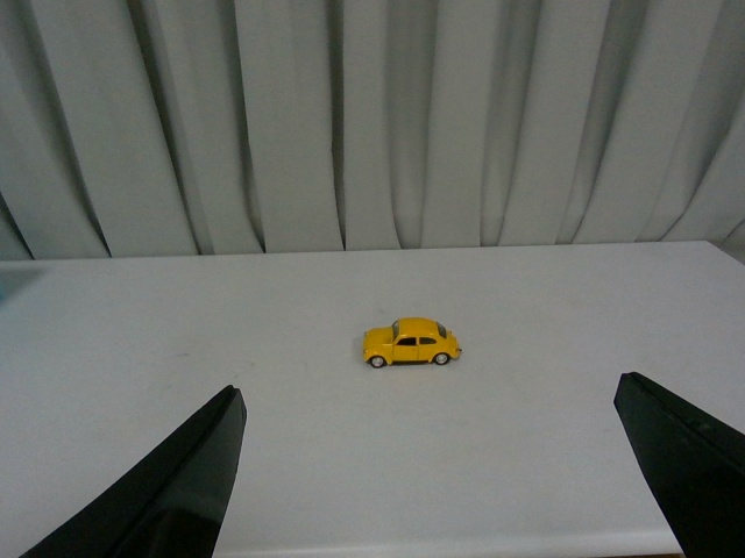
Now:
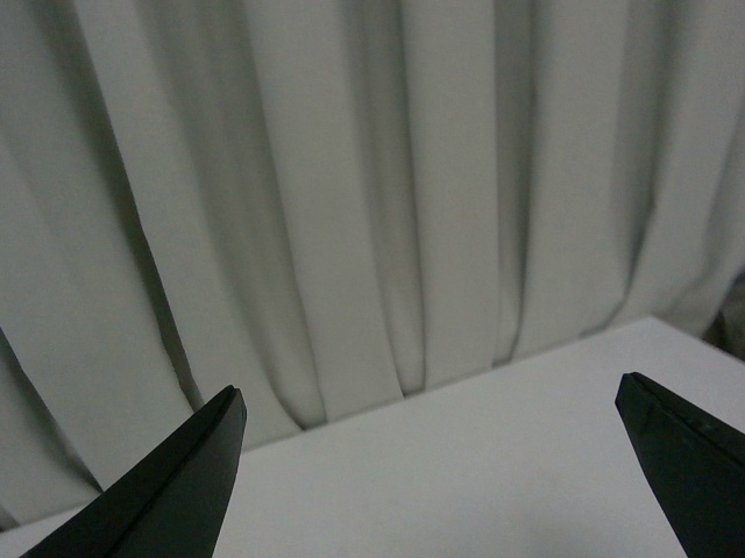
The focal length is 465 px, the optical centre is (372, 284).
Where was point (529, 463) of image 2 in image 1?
hidden
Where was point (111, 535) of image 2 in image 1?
on the gripper
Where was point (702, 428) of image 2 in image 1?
on the gripper
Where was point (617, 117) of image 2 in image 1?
out of view
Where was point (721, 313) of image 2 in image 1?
out of view
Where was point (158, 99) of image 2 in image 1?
out of view
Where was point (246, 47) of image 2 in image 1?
out of view
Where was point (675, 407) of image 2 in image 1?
on the gripper
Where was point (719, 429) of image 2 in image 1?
on the gripper
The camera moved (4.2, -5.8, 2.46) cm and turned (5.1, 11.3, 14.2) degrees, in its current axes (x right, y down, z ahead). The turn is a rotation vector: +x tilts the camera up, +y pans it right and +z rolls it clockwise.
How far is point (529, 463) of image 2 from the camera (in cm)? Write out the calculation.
In image 1: hidden, so can't triangulate
Estimated depth: about 45.0 cm
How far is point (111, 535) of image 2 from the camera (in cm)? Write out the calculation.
In image 1: it moves with the camera, so can't triangulate
Estimated depth: about 6.1 cm
